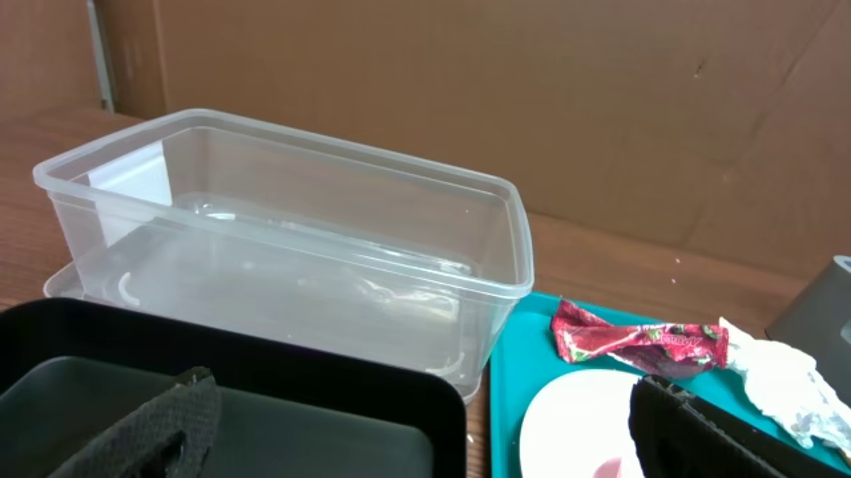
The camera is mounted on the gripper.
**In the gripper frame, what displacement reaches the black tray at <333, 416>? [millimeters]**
Left: 59 mm, down: 147 mm and forward: 124 mm

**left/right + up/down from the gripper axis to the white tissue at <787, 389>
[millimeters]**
Right: 290 mm and down: 187 mm

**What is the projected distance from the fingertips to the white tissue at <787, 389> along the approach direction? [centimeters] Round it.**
19 cm

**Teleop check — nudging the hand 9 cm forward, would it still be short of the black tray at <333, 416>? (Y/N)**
Y

